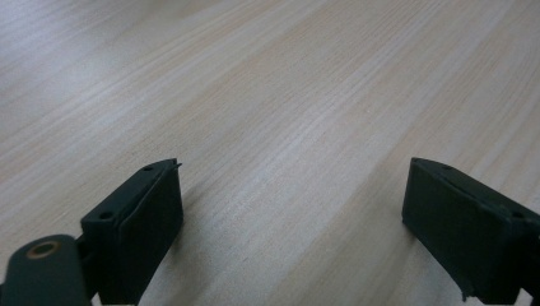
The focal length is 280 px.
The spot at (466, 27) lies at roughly 15.5 centimeters from the camera.
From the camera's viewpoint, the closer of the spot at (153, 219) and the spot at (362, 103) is the spot at (153, 219).
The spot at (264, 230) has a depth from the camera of 10.1 centimeters.
